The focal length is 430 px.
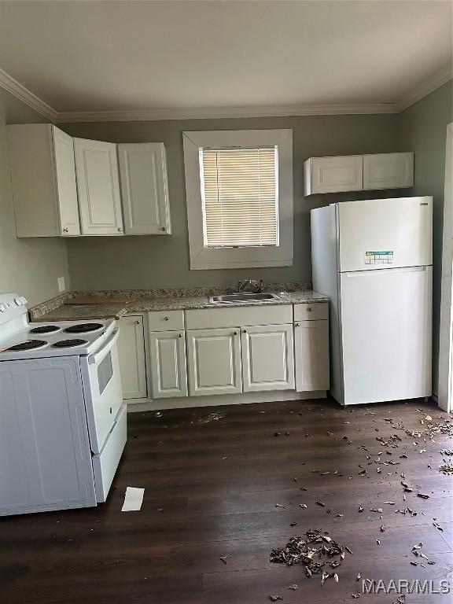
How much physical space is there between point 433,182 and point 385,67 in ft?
3.05

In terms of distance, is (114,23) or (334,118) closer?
(114,23)

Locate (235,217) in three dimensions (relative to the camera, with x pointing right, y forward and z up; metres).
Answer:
(0.08, 3.90, 0.76)

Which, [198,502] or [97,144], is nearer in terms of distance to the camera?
[198,502]

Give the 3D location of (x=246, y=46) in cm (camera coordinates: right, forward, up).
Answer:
(11, 247, 146)

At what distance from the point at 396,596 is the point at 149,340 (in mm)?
2297

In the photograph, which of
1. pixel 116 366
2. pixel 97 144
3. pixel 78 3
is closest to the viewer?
pixel 78 3

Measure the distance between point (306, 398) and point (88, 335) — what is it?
1.97 metres

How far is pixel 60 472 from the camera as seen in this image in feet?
7.32

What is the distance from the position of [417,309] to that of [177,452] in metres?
2.04

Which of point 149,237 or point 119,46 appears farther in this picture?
point 149,237

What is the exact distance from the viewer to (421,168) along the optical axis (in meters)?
3.48

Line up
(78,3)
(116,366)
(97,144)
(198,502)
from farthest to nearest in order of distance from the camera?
1. (97,144)
2. (116,366)
3. (198,502)
4. (78,3)

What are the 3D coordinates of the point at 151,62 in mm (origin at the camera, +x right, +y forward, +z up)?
(-455, 2625, 1449)

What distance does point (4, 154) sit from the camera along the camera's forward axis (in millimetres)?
2748

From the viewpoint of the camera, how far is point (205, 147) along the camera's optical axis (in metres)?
3.77

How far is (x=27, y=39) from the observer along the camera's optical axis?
227 centimetres

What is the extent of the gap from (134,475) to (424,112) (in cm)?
338

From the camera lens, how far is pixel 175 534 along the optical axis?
2.06 meters

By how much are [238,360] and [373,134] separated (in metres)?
2.35

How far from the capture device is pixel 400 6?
6.94 feet

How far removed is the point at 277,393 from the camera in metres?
3.60

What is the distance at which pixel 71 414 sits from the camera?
218cm
